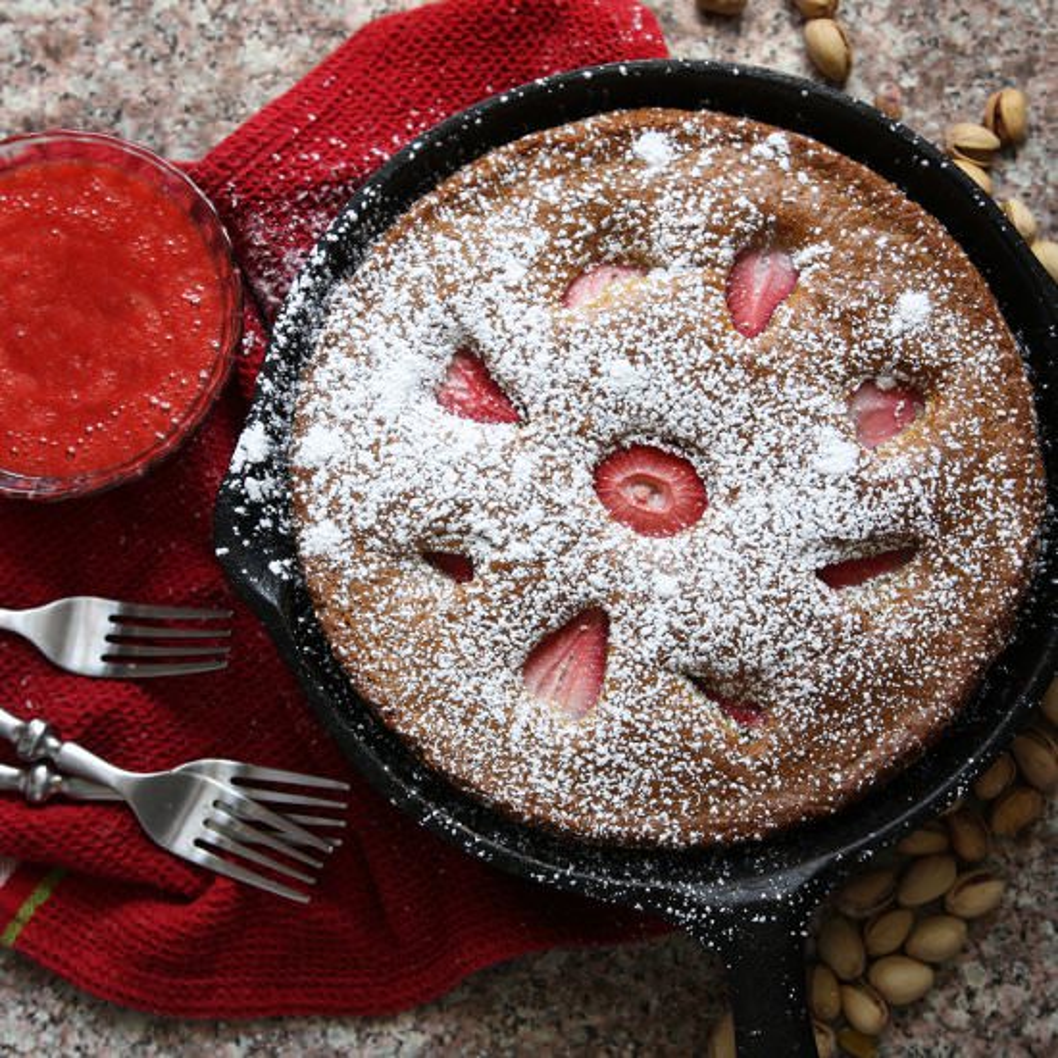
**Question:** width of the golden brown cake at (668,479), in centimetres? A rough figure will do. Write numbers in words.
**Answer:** twenty-three centimetres

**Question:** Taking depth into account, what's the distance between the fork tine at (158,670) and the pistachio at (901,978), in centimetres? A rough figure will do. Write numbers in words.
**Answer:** twenty-six centimetres

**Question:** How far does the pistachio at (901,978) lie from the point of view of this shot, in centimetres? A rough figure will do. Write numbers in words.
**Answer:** sixty-nine centimetres

